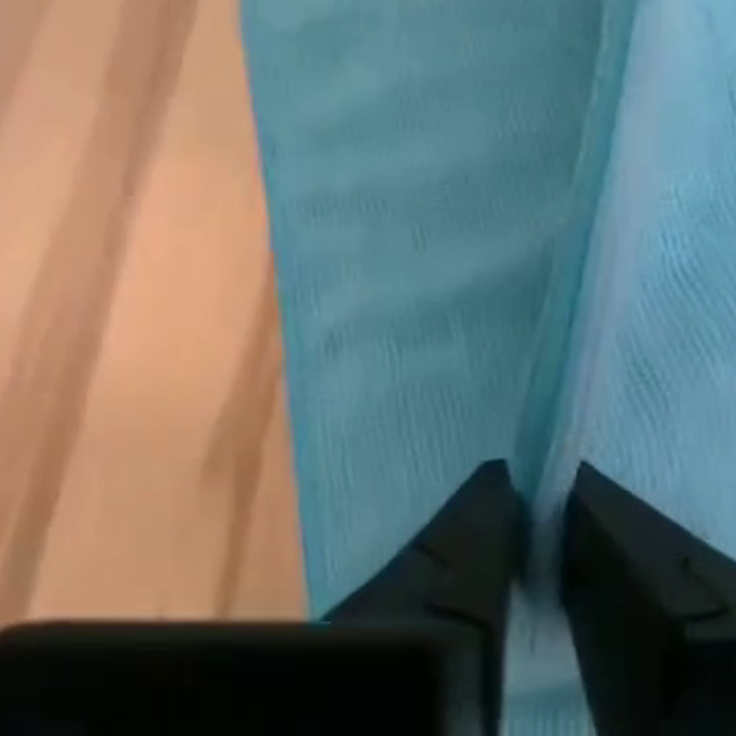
Relative to my fingers, the blue cloth near (632, 264) is on my right.
The camera sees the blue cloth near (632, 264) at a depth of 0.143 meters.
